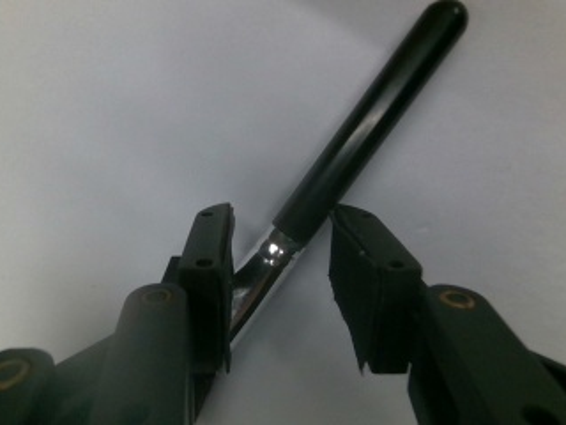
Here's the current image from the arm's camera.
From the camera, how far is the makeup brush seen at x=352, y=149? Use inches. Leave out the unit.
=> 4.2
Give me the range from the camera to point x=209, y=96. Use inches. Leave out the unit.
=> 4.6
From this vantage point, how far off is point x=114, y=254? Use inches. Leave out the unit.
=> 4.9
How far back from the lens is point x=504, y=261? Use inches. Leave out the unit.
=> 4.5
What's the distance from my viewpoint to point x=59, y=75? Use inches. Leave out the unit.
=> 4.7
